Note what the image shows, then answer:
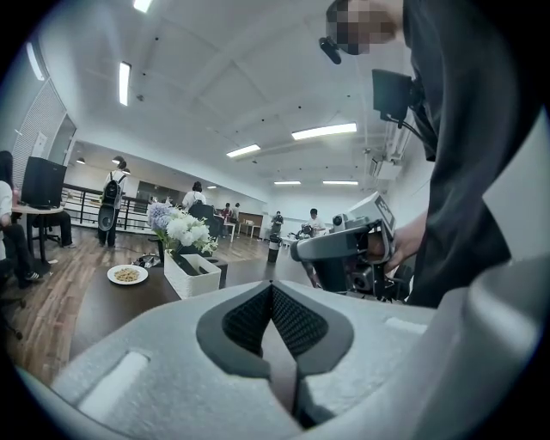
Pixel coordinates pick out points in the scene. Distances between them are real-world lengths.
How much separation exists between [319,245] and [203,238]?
0.393 meters

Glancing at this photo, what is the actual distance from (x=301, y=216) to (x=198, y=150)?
496.9 cm

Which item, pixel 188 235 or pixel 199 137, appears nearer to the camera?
pixel 188 235

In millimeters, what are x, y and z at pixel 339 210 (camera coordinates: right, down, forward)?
(2917, -290, 5215)

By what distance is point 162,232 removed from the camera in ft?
1.158

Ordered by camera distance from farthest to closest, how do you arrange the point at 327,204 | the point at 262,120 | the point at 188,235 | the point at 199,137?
the point at 327,204
the point at 199,137
the point at 262,120
the point at 188,235

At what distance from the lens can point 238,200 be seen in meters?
6.229

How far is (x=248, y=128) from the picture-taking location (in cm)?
339.6

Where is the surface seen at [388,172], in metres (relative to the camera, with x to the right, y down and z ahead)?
(3.135, -1.191, 2.661)

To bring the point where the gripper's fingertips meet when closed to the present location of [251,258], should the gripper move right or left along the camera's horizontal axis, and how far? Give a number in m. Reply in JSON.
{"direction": "left", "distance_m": 0.564}

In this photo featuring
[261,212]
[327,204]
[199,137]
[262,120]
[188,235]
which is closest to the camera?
[188,235]

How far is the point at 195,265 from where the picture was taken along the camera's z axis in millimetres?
472

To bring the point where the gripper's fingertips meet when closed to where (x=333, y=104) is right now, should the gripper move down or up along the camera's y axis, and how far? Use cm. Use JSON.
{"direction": "up", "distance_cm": 244.0}

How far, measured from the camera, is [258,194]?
6.487 metres

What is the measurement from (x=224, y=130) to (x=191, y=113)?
1154 mm

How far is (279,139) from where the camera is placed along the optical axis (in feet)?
12.082

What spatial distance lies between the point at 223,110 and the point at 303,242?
4120 millimetres

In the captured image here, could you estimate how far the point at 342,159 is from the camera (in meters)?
3.733

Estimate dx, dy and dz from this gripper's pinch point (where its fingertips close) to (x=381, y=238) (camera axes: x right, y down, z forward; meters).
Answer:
(0.156, -0.021, 0.047)

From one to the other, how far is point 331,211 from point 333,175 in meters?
1.544

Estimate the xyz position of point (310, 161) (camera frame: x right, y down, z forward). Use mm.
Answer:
(1417, -2013, 4360)

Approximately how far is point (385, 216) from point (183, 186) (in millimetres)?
6044

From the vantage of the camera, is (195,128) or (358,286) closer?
(358,286)

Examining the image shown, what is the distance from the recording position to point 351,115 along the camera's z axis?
2.161 meters

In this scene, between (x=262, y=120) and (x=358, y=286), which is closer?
(x=358, y=286)

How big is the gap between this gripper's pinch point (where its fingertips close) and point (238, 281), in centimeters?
52.8

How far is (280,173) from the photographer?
5.862 meters
